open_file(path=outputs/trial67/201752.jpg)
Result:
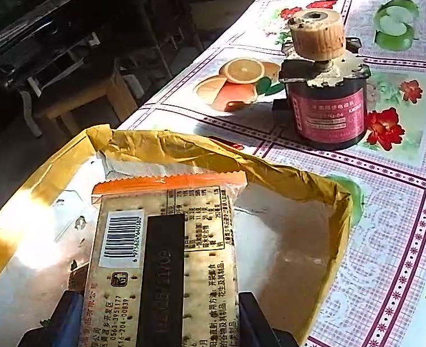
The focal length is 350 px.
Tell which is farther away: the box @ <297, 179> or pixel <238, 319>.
The box @ <297, 179>
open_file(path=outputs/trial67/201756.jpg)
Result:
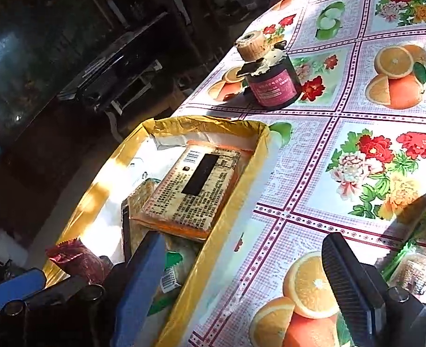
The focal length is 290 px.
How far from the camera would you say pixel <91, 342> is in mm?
63 mm
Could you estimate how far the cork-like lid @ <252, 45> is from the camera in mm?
274 mm
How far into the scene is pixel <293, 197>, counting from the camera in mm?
234 mm
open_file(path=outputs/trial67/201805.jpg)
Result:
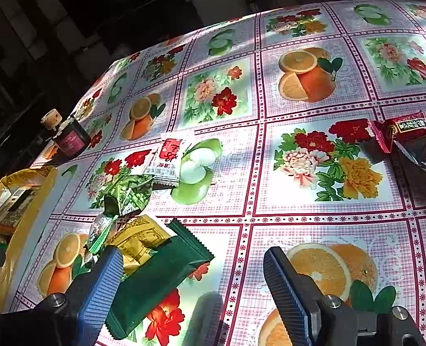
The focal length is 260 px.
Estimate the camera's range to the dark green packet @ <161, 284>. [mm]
163 mm
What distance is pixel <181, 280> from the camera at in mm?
166 mm
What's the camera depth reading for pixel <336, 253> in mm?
144 mm
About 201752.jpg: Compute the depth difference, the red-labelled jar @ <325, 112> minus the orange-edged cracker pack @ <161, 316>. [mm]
109 mm
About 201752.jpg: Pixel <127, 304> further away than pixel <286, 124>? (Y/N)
N
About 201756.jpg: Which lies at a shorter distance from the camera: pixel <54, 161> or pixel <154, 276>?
Pixel <154, 276>
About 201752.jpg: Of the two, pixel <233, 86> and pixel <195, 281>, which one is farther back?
Pixel <233, 86>
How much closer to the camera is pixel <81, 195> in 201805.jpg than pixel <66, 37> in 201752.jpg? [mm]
1121 mm
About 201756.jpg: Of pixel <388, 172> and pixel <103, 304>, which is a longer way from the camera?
Pixel <388, 172>
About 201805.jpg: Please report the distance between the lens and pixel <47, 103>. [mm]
1292 mm
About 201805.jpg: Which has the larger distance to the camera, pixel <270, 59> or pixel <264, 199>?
Pixel <270, 59>
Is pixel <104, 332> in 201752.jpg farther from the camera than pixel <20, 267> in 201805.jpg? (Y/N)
N
